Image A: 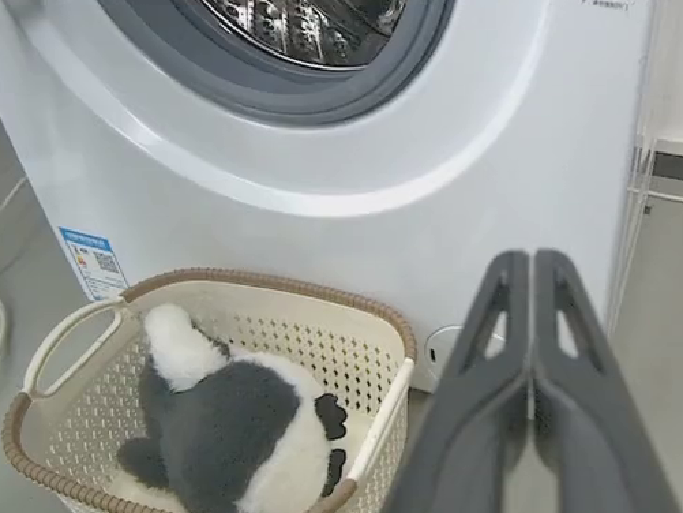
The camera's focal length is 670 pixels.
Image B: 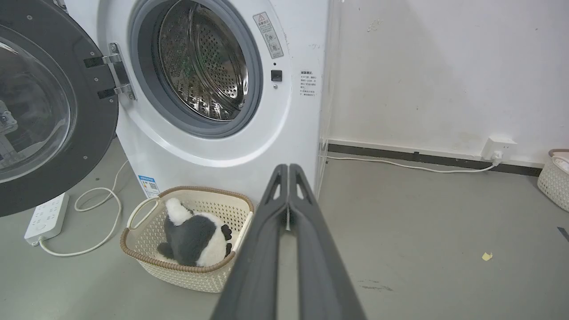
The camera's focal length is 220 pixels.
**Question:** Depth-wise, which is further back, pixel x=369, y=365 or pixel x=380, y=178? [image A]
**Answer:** pixel x=369, y=365

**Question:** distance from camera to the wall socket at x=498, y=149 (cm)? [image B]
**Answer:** 83.2

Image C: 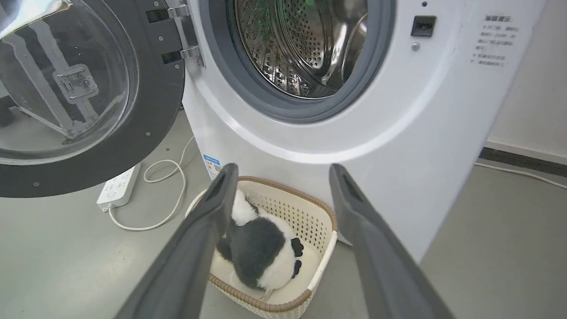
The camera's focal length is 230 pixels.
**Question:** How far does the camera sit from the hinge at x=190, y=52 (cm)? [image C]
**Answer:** 45.6

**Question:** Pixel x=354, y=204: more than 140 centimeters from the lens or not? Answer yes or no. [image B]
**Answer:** no

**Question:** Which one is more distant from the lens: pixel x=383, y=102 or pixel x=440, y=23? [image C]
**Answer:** pixel x=383, y=102

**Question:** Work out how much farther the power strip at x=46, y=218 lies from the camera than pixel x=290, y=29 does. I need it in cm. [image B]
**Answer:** 35.6

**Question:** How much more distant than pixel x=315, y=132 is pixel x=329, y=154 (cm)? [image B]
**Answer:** 60.1

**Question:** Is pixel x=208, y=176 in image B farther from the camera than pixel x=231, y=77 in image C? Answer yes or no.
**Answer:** yes

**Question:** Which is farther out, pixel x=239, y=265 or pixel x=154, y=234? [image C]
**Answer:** pixel x=154, y=234

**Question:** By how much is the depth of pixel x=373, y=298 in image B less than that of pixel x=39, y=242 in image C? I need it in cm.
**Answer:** 12.3

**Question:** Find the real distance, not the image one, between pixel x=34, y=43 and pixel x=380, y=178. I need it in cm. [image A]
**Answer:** 32.6

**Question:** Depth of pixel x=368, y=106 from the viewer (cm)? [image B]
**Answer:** 91.8

